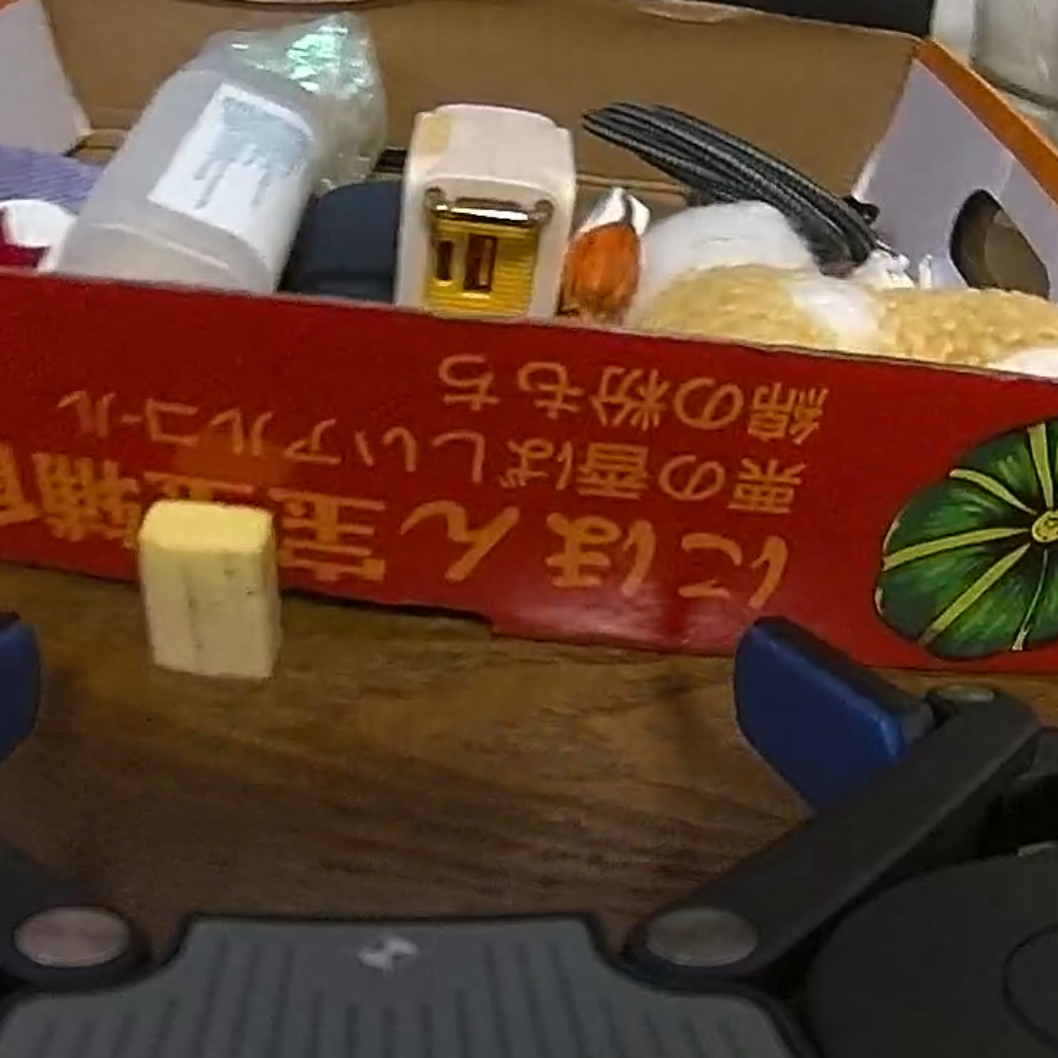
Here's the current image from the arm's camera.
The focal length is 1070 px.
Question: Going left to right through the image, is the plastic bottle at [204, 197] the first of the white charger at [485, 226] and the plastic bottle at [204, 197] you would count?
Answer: Yes.

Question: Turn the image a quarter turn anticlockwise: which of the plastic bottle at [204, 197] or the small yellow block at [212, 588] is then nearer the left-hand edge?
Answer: The plastic bottle.

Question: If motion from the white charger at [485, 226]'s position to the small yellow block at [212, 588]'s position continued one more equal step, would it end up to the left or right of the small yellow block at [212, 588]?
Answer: Left.

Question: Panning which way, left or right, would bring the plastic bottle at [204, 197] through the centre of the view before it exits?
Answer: Left.

